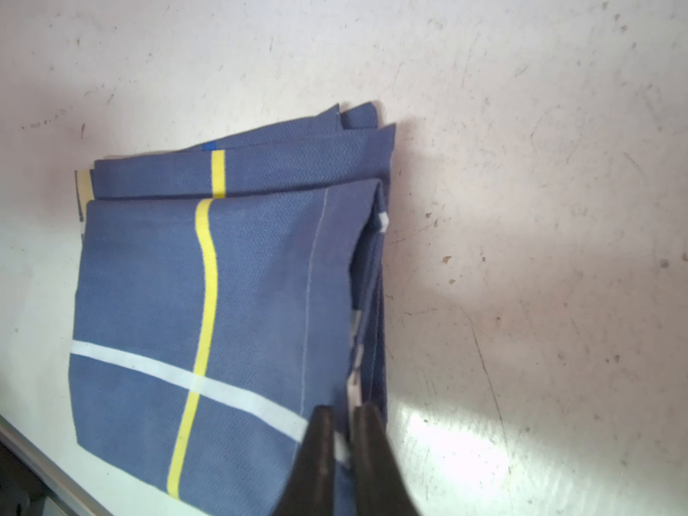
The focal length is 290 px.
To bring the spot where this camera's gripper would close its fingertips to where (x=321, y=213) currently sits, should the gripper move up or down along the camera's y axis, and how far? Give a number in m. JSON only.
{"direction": "up", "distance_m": 0.069}

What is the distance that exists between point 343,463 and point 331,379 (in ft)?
0.100

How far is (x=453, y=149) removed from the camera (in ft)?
0.424

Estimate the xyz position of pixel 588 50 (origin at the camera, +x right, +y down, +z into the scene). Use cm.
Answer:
(9.9, -7.8, 11.3)

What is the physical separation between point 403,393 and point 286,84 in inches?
6.30

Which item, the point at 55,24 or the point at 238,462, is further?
the point at 55,24

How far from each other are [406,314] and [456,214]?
4.9 cm

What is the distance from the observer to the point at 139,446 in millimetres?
177

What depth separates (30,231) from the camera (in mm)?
235

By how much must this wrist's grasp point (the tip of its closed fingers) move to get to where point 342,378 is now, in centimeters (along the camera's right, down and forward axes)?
(-0.4, -0.7, 1.6)

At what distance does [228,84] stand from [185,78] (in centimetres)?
3.5

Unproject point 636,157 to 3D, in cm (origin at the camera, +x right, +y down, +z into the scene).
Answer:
(11.3, -3.6, 10.7)

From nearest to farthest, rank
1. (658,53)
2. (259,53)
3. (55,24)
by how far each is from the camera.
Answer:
(658,53) < (259,53) < (55,24)

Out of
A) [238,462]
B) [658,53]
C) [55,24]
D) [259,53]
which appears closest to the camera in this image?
[658,53]

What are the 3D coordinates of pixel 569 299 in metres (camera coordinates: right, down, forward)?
(0.091, 0.016, 0.114)

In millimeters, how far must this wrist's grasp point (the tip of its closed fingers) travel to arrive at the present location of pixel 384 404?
42

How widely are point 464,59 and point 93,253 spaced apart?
24.2 cm

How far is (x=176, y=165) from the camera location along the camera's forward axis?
0.568 ft

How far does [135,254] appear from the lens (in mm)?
179

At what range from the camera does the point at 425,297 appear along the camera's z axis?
0.435 ft

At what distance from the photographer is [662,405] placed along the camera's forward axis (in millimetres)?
103

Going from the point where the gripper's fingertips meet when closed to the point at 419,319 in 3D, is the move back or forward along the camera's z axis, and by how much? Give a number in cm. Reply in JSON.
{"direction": "forward", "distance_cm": 3.8}

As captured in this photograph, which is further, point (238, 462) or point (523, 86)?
point (238, 462)

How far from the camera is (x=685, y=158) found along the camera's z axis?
10.3 centimetres

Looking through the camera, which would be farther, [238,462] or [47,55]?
[47,55]

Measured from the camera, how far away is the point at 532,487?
0.117 meters

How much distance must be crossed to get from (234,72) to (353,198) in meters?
0.113
